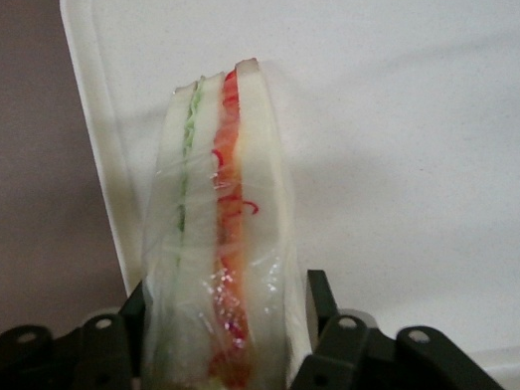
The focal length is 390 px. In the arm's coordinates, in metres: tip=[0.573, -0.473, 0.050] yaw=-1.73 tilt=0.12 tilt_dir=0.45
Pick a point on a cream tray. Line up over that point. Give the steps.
Cream tray: pixel (424, 115)
Going straight down, the gripper lands at: (238, 284)
Gap right in the picture ≈ 0.091 m
Gap up in the picture ≈ 0.071 m
Picture right, in the arm's axes = (cos(yaw), sin(yaw)) = (cos(-1.73), sin(-1.73)) = (-0.159, -0.987)
Picture up, in the arm's axes = (-sin(yaw), cos(yaw)) = (0.987, -0.159)
Move = gap right * picture right + gap up * picture up = 0.091 * (-0.159, -0.987) + 0.071 * (0.987, -0.159) = (0.056, -0.101) m
Target = tip + move = (0.573, -0.473) + (0.056, -0.101) = (0.629, -0.574) m
Distance to move = sqrt(0.056^2 + (-0.101)^2) = 0.115 m
Lined up to begin with (within 0.02 m)? 0.115 >= 0.02, so no
